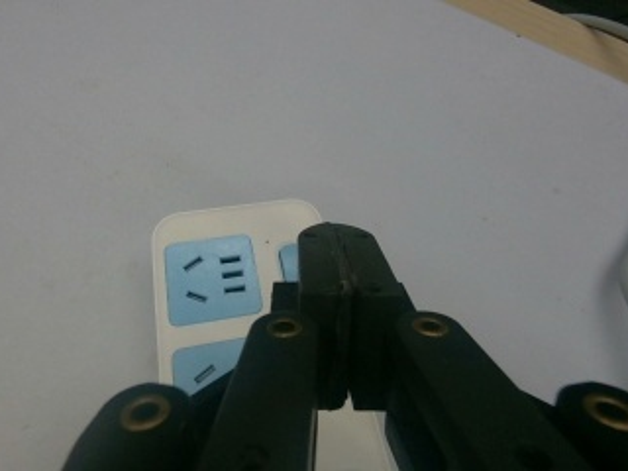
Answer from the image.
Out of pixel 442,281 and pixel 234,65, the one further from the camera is pixel 234,65.
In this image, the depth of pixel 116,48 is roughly 261 mm.
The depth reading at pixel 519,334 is 201 mm.
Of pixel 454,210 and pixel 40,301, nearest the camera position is pixel 40,301.
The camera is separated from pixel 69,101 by 235 mm.
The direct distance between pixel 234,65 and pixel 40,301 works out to 176 mm.
